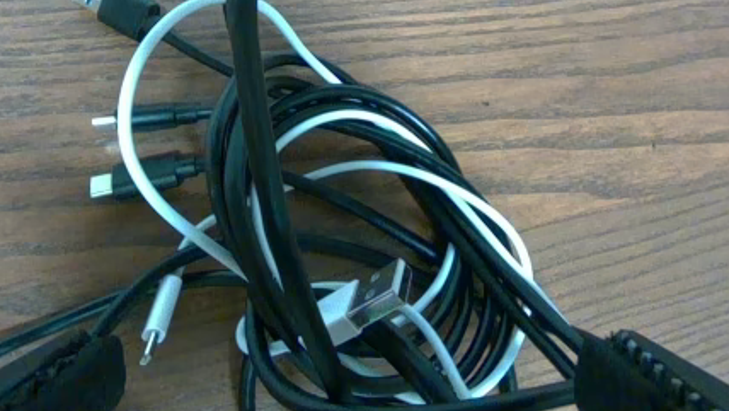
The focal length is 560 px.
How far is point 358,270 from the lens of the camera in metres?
0.183

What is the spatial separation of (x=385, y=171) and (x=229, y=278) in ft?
0.212

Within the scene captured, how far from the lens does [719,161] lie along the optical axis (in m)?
0.225

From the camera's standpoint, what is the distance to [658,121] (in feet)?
0.739

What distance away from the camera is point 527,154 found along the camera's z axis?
0.686 feet

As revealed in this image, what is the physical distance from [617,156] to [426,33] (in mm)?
89

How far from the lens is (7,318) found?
159 millimetres

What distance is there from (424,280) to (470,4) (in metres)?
0.117

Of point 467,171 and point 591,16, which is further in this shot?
point 591,16

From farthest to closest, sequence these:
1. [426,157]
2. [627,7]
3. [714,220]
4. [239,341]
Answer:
[627,7] > [714,220] > [426,157] > [239,341]

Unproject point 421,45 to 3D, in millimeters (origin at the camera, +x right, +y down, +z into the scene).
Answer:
(22, -63, 214)

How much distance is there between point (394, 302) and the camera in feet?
0.369

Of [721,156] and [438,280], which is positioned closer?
[438,280]

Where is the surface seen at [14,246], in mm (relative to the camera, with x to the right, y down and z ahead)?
(-106, 12, 165)

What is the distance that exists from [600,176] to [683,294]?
5.1 centimetres

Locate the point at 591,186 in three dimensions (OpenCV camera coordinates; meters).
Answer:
(0.086, -0.007, 0.210)

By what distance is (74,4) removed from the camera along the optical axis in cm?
19.1

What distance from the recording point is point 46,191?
0.171m

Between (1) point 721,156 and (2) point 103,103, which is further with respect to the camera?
(1) point 721,156

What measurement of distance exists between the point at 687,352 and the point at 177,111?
0.633ft

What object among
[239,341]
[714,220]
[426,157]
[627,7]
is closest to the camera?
[239,341]

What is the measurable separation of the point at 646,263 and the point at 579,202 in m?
0.032

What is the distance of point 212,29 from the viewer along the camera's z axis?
19.8 cm
